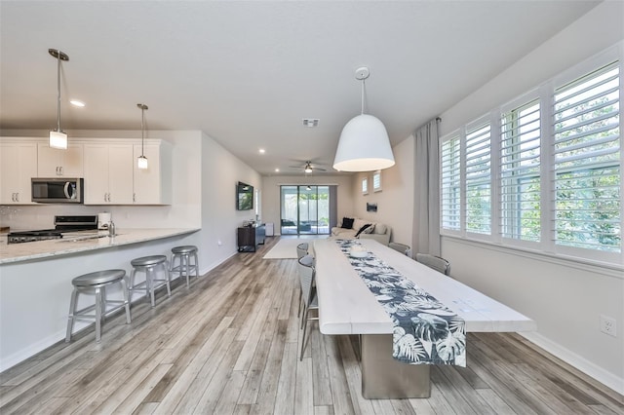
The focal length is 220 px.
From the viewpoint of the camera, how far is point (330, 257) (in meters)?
2.28

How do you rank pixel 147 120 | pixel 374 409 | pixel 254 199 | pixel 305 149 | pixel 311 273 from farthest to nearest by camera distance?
pixel 254 199
pixel 305 149
pixel 147 120
pixel 311 273
pixel 374 409

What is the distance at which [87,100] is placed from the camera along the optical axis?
278 centimetres

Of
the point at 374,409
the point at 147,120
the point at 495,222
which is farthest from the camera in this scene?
the point at 147,120

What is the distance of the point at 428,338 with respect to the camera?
103 cm

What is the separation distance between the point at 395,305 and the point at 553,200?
5.86 ft

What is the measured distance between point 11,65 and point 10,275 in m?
1.96

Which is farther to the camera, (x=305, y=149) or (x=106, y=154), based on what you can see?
(x=305, y=149)

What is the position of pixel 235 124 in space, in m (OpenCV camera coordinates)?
(-1.25, -1.36, 3.60)

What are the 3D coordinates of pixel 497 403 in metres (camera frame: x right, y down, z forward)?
(1.18, 1.25, 1.39)

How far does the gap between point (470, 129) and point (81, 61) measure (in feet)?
13.7

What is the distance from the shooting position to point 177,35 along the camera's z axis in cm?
174

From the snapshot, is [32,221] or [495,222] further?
[32,221]

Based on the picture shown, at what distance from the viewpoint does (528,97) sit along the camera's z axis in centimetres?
202

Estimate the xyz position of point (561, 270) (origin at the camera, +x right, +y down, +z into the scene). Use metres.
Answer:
(2.02, 0.51, 1.79)

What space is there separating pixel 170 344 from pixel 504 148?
12.3 ft

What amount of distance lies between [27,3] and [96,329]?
2.63m

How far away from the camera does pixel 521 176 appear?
6.86ft

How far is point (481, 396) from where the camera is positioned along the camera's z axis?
4.75 feet

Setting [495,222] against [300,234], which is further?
[300,234]

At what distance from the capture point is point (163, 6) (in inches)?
59.0

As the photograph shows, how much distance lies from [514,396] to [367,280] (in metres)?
1.18

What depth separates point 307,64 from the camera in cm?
209
